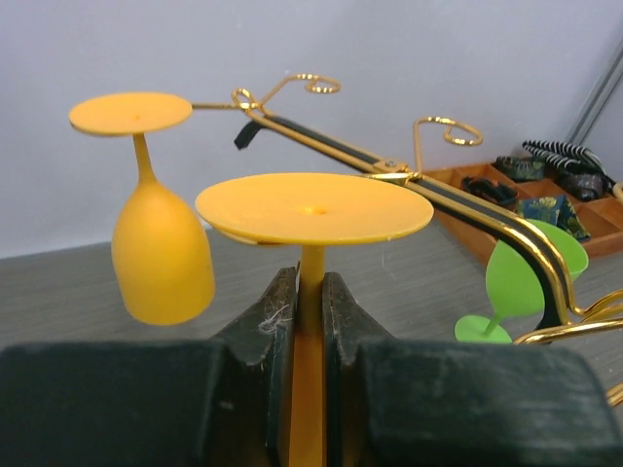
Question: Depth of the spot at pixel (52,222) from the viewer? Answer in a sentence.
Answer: I'd say 20.9 inches.

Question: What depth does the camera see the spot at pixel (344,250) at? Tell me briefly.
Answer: 23.6 inches, roughly.

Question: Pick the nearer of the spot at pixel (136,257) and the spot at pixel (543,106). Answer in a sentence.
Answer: The spot at pixel (136,257) is closer.

